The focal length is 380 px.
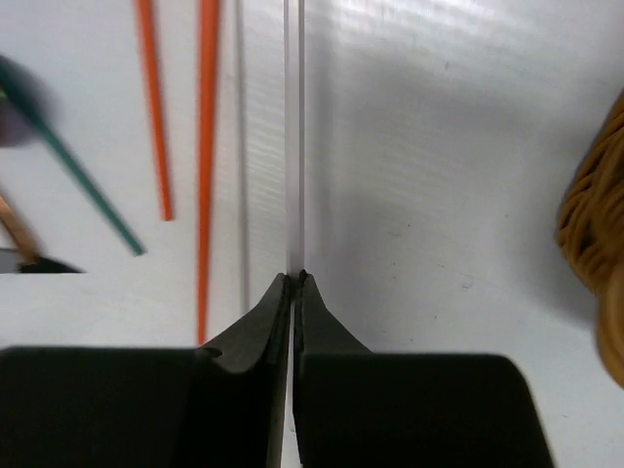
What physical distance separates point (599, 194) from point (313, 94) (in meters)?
0.105

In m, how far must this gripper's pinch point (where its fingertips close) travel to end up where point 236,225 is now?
0.044

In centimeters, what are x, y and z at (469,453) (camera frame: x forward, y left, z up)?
(2.9, -1.2, -1.6)

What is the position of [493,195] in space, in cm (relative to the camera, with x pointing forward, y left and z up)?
(15.0, -7.2, 1.8)

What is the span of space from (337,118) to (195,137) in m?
0.060

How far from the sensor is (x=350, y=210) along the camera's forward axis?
0.533 ft

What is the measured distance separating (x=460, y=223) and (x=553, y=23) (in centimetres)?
7.4

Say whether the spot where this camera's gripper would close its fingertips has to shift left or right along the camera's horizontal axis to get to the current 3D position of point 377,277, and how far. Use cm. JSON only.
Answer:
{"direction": "right", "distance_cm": 3.6}

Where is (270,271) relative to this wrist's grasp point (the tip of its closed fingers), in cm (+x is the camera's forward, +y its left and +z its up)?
(3.4, 1.4, 0.1)

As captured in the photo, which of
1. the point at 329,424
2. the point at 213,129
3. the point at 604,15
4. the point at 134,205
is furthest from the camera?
the point at 134,205

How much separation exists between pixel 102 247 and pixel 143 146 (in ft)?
0.204

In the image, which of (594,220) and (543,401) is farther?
(543,401)

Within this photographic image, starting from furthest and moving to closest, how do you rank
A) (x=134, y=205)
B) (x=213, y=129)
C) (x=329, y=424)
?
(x=134, y=205)
(x=213, y=129)
(x=329, y=424)

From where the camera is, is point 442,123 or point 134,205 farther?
point 134,205

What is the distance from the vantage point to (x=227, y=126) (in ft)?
0.509

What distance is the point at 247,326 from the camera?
0.301 feet

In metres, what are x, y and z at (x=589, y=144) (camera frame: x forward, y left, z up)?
(0.137, -0.100, 0.034)

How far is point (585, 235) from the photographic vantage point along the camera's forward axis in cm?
13.2

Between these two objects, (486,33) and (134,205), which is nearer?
(486,33)

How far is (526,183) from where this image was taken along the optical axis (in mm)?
146

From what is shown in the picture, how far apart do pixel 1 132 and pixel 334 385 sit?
0.211 metres

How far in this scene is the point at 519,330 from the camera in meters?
0.175

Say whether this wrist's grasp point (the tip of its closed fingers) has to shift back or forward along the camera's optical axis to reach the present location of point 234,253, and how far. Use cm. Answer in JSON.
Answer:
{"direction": "forward", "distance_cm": 3.2}

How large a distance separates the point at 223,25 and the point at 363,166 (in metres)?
0.073

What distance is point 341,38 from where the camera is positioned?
0.134 m

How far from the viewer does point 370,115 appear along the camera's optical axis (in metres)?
0.144

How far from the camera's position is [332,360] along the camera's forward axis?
3.3 cm
